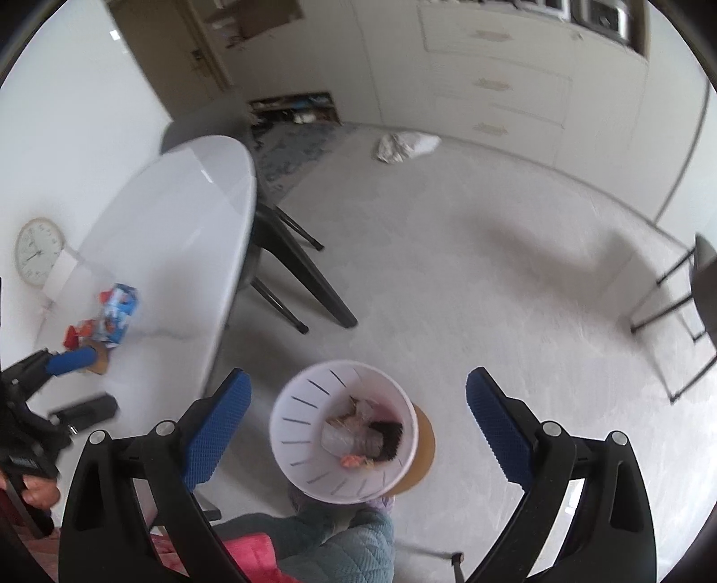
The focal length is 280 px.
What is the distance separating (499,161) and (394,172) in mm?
655

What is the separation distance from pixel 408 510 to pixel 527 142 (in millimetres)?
1852

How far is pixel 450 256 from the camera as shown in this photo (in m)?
1.121

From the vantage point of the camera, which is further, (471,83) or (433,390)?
(471,83)

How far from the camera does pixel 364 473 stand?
48.4 cm

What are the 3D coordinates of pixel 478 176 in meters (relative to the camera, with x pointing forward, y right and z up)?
(1.323, 0.667, 0.652)

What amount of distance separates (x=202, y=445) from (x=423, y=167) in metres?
1.638

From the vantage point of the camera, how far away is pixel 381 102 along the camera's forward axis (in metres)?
1.538

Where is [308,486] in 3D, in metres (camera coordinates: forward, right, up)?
(0.383, -0.085, -0.326)

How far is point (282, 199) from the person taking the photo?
1593mm

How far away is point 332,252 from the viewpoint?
1.287 metres

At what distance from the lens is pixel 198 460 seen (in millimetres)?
67

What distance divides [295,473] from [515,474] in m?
0.448

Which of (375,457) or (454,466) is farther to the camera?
(454,466)

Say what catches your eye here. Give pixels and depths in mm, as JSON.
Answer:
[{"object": "pink scrap", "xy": [352, 461], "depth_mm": 526}, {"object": "crumpled white bag", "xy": [406, 146], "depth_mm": 1456}, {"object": "white slotted trash bin", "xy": [305, 431], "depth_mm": 515}, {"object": "dark wrapper", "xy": [388, 442], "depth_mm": 548}]

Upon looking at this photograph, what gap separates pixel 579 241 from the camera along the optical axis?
3.249 feet

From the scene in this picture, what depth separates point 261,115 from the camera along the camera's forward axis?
7.530 feet

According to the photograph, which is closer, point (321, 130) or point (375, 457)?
point (375, 457)
